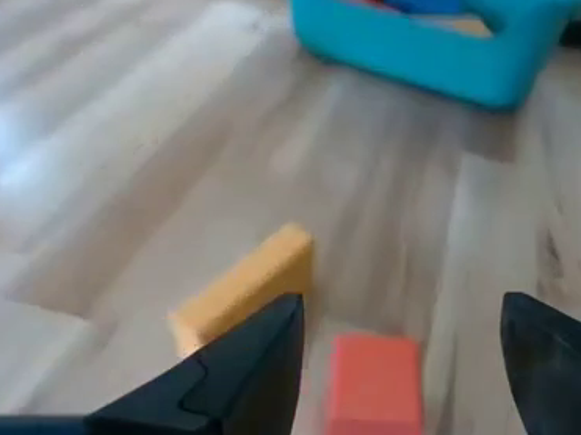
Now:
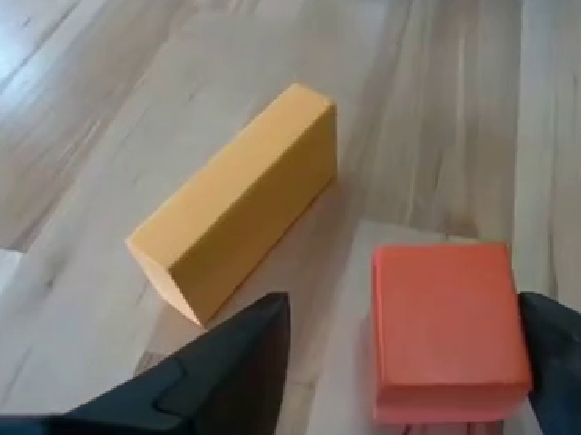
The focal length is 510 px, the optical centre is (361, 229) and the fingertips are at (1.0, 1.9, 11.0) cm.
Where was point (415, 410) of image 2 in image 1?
out of view
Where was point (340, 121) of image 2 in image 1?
[317, 249]
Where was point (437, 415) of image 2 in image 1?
out of view
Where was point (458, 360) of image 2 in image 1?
[384, 411]
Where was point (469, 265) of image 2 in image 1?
[396, 351]
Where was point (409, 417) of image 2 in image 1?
out of view
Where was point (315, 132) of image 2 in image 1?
[300, 255]
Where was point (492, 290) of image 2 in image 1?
[409, 370]
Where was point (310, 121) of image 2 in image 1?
[296, 250]
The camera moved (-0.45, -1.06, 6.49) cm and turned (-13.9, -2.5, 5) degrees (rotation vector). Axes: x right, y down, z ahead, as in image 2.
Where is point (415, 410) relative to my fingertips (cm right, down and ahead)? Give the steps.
In image 1: out of view, so can't triangulate
Depth: about 10.5 cm
Right of the camera = (x - centre x) * depth / focal length = (415 - 361) * 10.5 / 510 = 1.1 cm
Down from the camera = (y - centre y) * depth / focal length = (410 - 229) * 10.5 / 510 = 3.7 cm
From the fingertips = (right, down, depth) - fingertips = (1.1, 3.7, 10.5) - (1.0, 1.9, 11.0) = (0.1, 1.8, -0.5) cm
Is that point where the fingertips would close? maybe
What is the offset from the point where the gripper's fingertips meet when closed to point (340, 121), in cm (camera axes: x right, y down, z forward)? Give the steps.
In image 1: (317, 249)
Lens distortion: small
With the camera's turn undone = (317, 249) rotated by (13.9, 2.5, -5) degrees = (335, 127)
Shift in y = 127 - 121 = 6 px, too small to triangulate
Depth: about 16.8 cm
Right of the camera = (x - centre x) * depth / focal length = (340 - 361) * 16.8 / 510 = -0.7 cm
Down from the camera = (y - centre y) * depth / focal length = (121 - 229) * 16.8 / 510 = -3.6 cm
From the fingertips = (right, down, depth) - fingertips = (-0.7, -3.6, 16.8) - (1.0, 1.9, 11.0) = (-1.7, -5.5, 5.8) cm
Is that point where the fingertips would close? no
